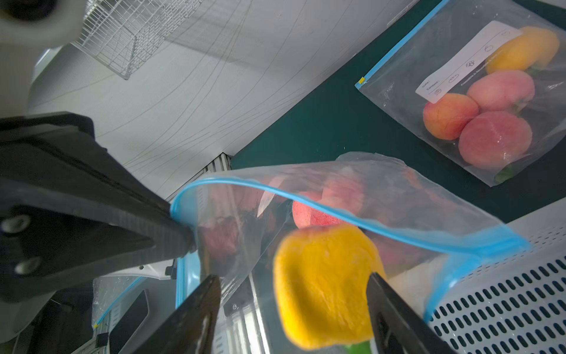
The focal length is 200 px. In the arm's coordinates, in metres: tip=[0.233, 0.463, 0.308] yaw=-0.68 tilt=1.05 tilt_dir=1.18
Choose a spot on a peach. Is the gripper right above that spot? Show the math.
Peach: pixel (324, 285)
Going straight down, the gripper lands at: (306, 287)
Gap right in the image ≈ 0.009 m
Gap up in the image ≈ 0.001 m
Image right, in the arm's axes = (cos(yaw), sin(yaw)) = (cos(-0.68), sin(-0.68)) = (0.778, -0.629)
Image up, in the arm's axes = (-sin(yaw), cos(yaw)) = (0.629, 0.778)
Move = gap right × image right + gap up × image up = 0.009 × (0.778, -0.629) + 0.001 × (0.629, 0.778) = (0.008, -0.005) m
Goal = tip + move = (0.233, 0.463) + (0.008, -0.005) = (0.241, 0.458) m
Distance to move = √(0.008² + (-0.005)²) = 0.009 m
Lined up (within 0.02 m)? 0.009 < 0.02, so yes
